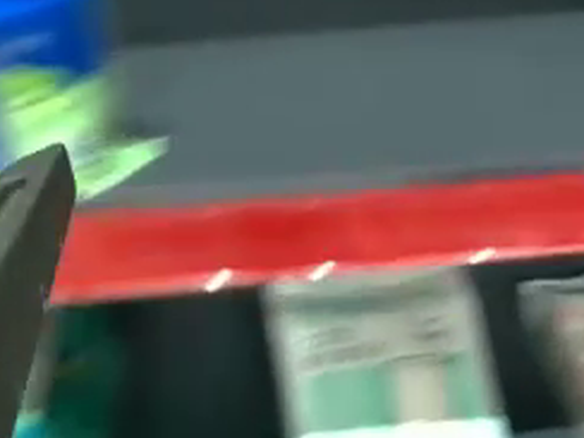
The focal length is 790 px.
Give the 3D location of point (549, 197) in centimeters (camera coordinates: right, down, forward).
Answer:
(12.1, -1.0, 36.7)

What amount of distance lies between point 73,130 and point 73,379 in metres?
0.348

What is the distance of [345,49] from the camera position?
45.9cm

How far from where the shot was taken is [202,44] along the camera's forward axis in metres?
0.478

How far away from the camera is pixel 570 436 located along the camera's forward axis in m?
0.723

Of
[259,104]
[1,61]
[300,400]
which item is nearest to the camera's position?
[1,61]

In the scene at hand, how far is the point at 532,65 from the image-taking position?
0.423 m

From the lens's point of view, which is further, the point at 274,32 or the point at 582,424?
the point at 582,424

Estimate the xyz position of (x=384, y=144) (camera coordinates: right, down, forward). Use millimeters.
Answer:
(45, -37, 383)

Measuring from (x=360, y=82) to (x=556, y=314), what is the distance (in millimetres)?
471

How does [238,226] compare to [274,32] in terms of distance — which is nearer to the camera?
[238,226]

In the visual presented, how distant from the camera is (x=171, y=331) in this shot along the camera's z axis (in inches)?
30.83

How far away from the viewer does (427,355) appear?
2.297 ft

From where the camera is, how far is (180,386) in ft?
2.609

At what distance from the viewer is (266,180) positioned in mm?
372

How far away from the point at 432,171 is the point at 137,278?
14.9cm

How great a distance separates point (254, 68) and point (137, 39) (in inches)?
3.37

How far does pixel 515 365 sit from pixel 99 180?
1.762 feet

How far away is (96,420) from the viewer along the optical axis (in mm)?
703

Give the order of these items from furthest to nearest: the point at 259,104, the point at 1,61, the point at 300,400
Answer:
the point at 300,400 → the point at 259,104 → the point at 1,61

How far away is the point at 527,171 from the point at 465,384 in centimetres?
36.9

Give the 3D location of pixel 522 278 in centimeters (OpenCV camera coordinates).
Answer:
(24.4, 6.3, 82.4)

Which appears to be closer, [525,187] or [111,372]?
[525,187]
